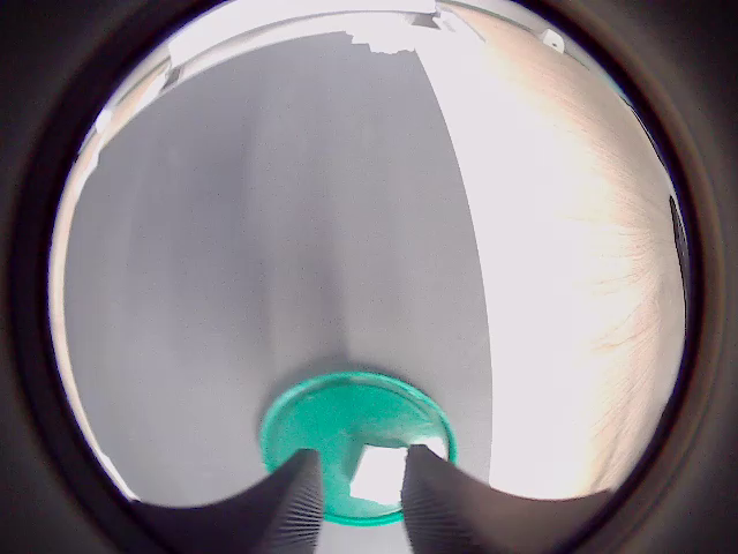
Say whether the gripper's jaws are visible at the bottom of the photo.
Yes, they are
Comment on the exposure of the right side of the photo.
The right side is very bright and overexposed, washing out much of the detail.
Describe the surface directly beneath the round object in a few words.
A smooth, flat grey surface
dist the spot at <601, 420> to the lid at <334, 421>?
7 inches
